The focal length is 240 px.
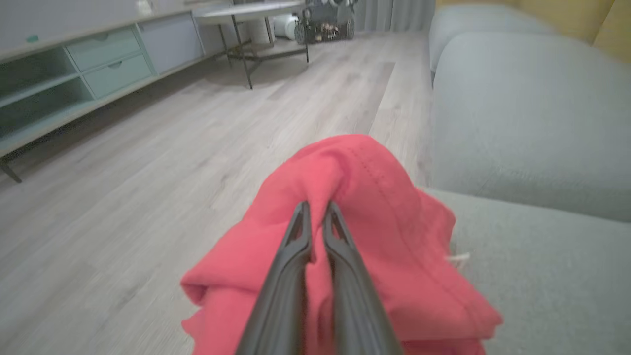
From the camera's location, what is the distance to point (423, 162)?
0.954 m

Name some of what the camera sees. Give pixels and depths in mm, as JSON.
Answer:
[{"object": "red garment", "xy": [389, 211], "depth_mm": 121}]

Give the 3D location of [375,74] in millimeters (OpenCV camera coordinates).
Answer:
(445, -839, 1773)

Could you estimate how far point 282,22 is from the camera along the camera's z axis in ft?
9.338

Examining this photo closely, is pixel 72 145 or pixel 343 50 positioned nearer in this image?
pixel 72 145

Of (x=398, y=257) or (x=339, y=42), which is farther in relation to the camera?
(x=339, y=42)

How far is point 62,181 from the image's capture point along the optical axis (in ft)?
3.423

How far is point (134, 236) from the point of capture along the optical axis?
779 millimetres

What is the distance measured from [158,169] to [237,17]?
105.9 cm

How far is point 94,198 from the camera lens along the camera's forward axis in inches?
36.82

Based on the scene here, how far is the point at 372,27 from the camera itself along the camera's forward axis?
301.2 centimetres

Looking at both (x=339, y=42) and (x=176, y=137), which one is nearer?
(x=176, y=137)

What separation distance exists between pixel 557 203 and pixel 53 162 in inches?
75.63

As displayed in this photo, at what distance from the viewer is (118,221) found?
0.835 meters

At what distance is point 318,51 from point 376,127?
166.0 cm

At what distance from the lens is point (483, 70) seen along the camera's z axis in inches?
27.16

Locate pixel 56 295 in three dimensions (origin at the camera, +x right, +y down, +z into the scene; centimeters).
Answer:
(-72.7, 30.3, 63.4)

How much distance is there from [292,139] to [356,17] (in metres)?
2.722
